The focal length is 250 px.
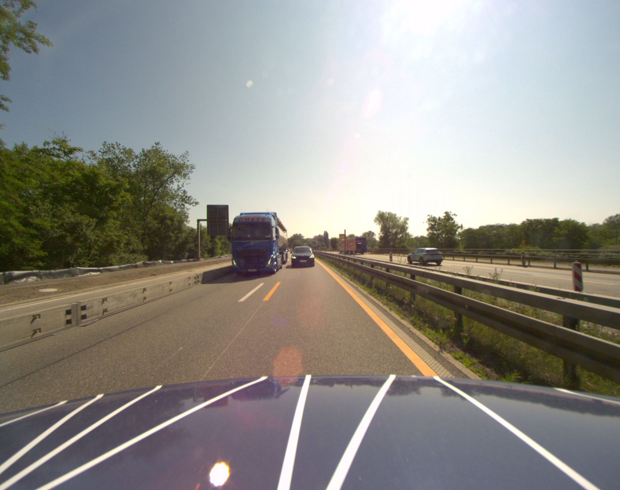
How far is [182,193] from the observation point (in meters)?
34.7

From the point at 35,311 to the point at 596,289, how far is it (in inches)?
812

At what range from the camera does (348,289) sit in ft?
30.9

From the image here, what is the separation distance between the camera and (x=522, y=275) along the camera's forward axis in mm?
15016

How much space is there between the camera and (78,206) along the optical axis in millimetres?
18580

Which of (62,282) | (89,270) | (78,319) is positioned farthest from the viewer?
(89,270)

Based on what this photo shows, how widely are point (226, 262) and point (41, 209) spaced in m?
17.7

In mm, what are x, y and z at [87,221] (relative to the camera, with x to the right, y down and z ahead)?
(-14427, -1483, 16127)

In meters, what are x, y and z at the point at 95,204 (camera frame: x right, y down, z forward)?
(-15.14, -2.81, 17.61)

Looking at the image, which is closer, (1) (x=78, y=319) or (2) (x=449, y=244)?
(1) (x=78, y=319)

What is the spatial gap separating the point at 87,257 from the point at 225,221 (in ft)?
57.7

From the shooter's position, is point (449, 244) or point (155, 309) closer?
point (155, 309)

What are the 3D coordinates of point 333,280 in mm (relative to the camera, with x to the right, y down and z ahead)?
(1145, 1733, 11891)

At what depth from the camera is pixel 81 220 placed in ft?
51.4

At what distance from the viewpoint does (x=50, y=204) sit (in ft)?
55.0

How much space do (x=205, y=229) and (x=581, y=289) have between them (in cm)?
3913

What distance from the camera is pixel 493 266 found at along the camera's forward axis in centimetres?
2085

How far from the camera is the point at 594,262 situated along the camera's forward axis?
15313 mm

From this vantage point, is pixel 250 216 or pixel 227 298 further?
pixel 250 216

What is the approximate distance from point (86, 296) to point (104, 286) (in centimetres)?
201

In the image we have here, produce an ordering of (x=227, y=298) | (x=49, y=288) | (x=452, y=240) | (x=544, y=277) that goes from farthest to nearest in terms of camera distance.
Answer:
1. (x=452, y=240)
2. (x=544, y=277)
3. (x=49, y=288)
4. (x=227, y=298)

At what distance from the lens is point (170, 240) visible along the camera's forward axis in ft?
105

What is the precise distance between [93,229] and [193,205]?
63.1 feet
